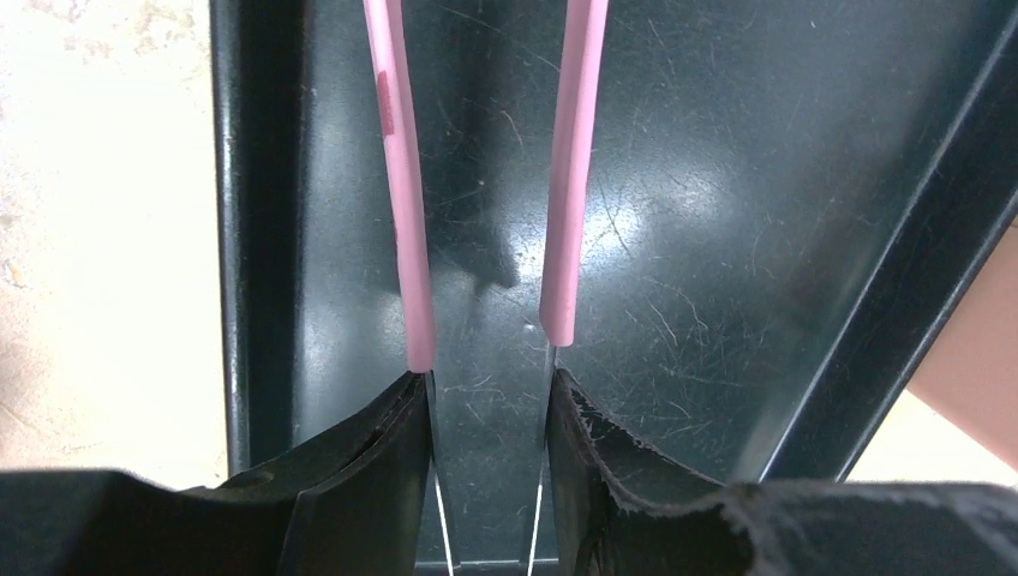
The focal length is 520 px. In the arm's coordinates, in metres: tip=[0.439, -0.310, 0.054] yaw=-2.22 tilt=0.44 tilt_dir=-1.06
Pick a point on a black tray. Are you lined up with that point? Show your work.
Black tray: pixel (803, 168)
Where the gripper would land: (475, 324)
Offset right in the picture ≈ 0.113 m
Offset up in the picture ≈ 0.051 m
Picture right, in the arm's axes = (cos(yaw), sin(yaw)) = (cos(-2.22), sin(-2.22)) = (-0.605, -0.797)
Picture up, in the arm's axes = (-sin(yaw), cos(yaw)) = (0.797, -0.605)
Move = offset right * picture right + offset up * picture up = 0.113 * (-0.605, -0.797) + 0.051 * (0.797, -0.605) = (-0.028, -0.121) m
Target = tip + move = (0.439, -0.310) + (-0.028, -0.121) = (0.411, -0.431) m
Distance to move = sqrt((-0.028)^2 + (-0.121)^2) = 0.124 m
Lined up (within 0.02 m)? 0.124 >= 0.02, so no
